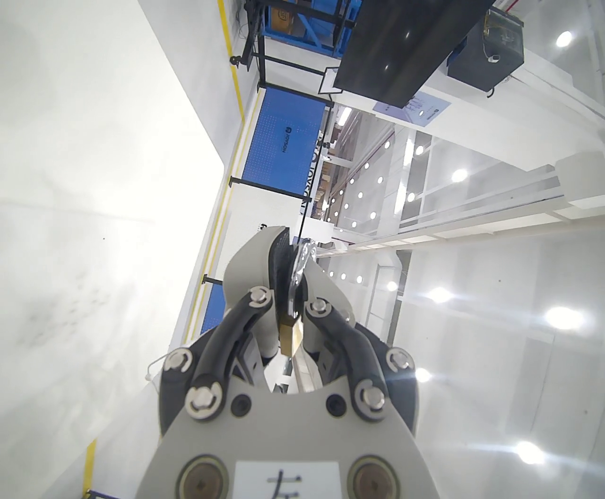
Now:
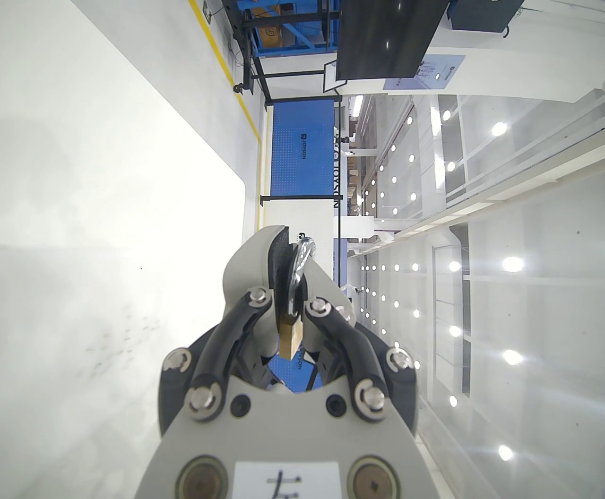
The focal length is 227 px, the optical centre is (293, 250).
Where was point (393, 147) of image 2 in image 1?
[367, 165]
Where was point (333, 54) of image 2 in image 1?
[337, 60]
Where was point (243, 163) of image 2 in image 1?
[221, 138]
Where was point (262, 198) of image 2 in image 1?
[231, 179]
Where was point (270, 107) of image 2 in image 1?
[262, 90]
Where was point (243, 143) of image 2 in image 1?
[225, 118]
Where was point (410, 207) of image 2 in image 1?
[368, 224]
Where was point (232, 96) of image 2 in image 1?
[227, 66]
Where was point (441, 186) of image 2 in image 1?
[398, 212]
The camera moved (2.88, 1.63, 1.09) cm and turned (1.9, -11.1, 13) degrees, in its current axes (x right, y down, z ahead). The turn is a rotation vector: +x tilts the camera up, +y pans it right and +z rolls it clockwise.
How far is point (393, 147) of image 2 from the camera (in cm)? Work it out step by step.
Match in image 1: (367, 165)
Lens distortion: small
Corrected for the turn = (367, 165) rotated by (-1.9, 11.1, -13) degrees = (395, 147)
Parallax in x = 395 - 393 = 2 px, too small to triangulate
Depth ≈ 665.0 cm
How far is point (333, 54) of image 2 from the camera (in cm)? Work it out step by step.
Match in image 1: (337, 60)
Lens distortion: too large to triangulate
Depth ≈ 256.0 cm
